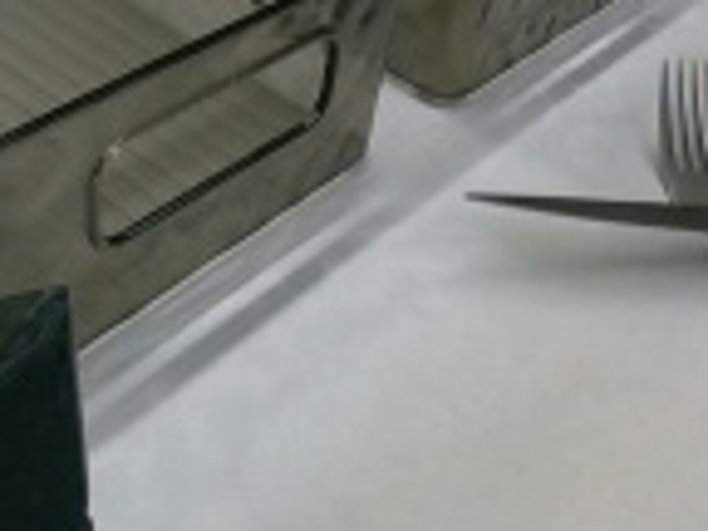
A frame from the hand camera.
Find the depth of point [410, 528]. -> 24.5 cm.
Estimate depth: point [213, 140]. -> 33.3 cm.
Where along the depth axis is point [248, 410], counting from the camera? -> 26.3 cm.
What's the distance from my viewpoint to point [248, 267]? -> 29.9 cm.
